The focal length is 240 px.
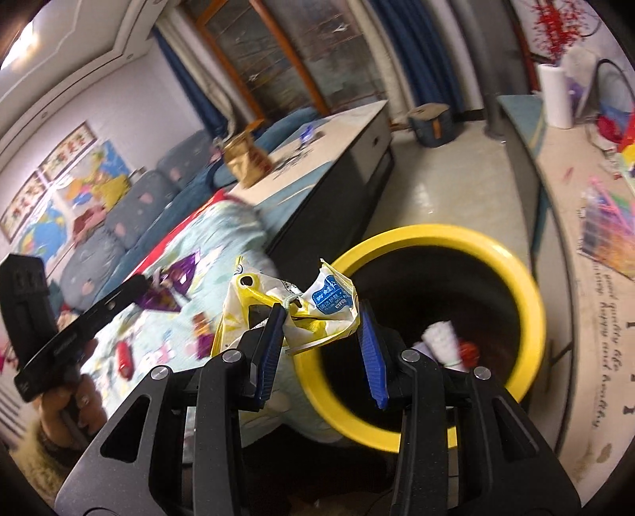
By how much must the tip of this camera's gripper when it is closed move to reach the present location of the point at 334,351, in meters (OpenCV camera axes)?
(0.020, 0.083, 0.153)

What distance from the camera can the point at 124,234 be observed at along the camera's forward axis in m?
2.069

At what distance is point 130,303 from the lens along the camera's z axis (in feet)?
0.510

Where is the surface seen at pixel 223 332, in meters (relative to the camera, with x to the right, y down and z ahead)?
(-0.061, 0.052, 0.146)

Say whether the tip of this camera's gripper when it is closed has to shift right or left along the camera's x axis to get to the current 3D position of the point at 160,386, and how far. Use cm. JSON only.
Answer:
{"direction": "left", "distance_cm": 5.2}

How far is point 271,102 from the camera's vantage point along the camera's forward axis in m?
2.416

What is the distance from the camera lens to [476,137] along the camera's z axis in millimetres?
1278

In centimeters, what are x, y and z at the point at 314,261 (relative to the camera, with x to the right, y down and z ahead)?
(-0.9, 3.1, 84.9)

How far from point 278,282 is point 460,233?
0.245 metres

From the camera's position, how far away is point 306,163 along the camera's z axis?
0.985 metres

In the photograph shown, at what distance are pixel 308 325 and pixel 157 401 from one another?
0.276 feet

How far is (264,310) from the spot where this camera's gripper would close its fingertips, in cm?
3.5

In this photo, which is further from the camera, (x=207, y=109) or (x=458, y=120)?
(x=207, y=109)

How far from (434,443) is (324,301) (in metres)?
0.087

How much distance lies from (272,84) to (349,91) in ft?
2.861

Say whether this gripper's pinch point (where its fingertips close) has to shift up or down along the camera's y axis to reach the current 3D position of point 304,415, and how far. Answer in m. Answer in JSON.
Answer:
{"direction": "down", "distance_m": 0.149}

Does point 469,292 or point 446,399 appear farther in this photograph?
point 469,292

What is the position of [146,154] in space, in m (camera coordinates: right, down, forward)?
(-2.246, -1.287, 2.455)

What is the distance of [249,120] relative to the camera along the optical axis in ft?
8.260

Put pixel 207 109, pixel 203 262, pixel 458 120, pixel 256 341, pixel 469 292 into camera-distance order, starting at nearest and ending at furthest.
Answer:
pixel 256 341 < pixel 469 292 < pixel 203 262 < pixel 458 120 < pixel 207 109

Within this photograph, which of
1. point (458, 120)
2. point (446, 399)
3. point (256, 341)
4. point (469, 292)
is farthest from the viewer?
point (458, 120)

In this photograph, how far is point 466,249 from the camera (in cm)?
26.6

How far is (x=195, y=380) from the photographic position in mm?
68

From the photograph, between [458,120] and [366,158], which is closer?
[366,158]

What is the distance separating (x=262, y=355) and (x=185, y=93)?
3.234 metres

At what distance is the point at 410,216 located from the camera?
3.603ft

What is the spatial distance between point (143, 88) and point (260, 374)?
13.141ft
